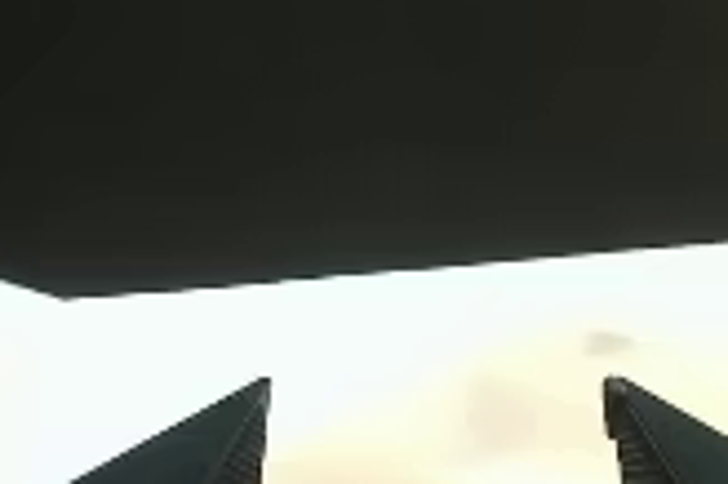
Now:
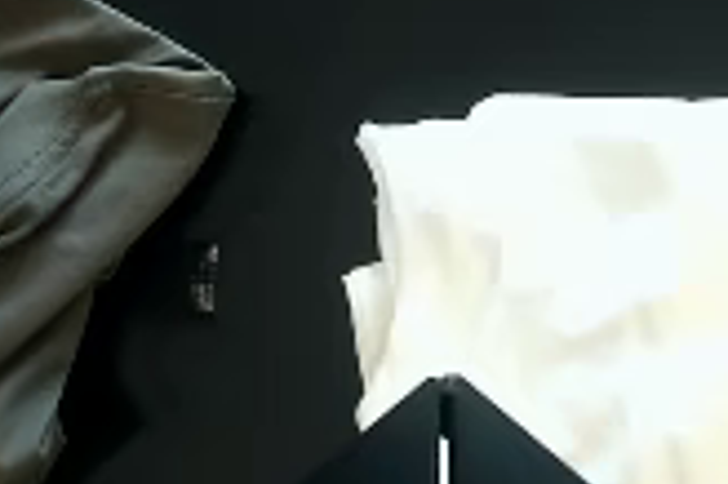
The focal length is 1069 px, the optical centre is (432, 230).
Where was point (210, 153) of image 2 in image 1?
out of view
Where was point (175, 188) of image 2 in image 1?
out of view
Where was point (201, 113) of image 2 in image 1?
out of view
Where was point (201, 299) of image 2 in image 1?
out of view
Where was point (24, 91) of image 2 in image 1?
out of view
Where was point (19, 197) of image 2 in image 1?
out of view
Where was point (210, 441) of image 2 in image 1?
out of view
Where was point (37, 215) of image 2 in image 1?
out of view
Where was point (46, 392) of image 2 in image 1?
out of view
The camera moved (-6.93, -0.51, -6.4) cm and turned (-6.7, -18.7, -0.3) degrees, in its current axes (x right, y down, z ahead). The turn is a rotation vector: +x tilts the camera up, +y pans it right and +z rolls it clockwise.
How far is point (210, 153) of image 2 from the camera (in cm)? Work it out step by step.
Match in image 1: out of view, so can't triangulate
Estimated depth ≈ 44.6 cm
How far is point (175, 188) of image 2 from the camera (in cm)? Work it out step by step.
Match in image 1: out of view, so can't triangulate
Estimated depth ≈ 43.3 cm
